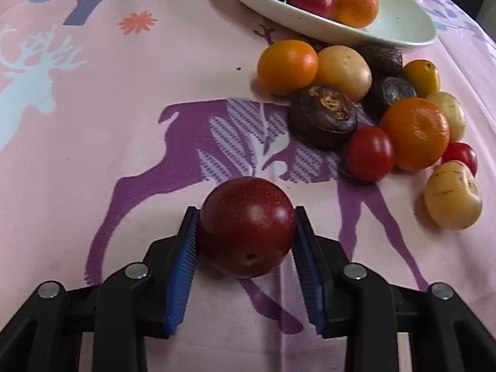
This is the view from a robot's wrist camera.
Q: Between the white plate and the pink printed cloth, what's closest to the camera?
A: pink printed cloth
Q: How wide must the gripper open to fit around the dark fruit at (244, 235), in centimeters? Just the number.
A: 3.5
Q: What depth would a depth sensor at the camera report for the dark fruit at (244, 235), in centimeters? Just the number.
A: 9.5
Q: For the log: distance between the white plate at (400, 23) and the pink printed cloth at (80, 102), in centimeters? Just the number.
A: 34.7
